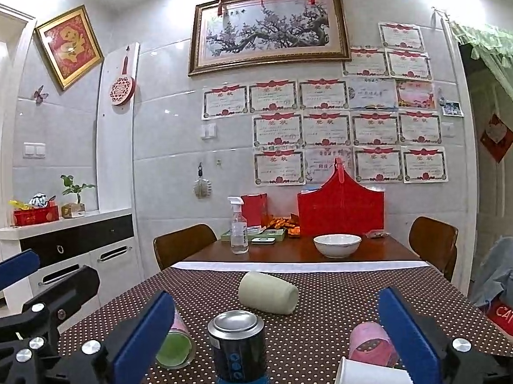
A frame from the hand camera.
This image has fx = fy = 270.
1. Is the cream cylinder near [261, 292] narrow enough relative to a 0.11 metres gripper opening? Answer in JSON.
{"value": true}
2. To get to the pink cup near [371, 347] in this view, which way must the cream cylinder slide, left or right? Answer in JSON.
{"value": "right"}
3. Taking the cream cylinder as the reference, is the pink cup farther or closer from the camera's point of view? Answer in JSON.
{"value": "closer"}
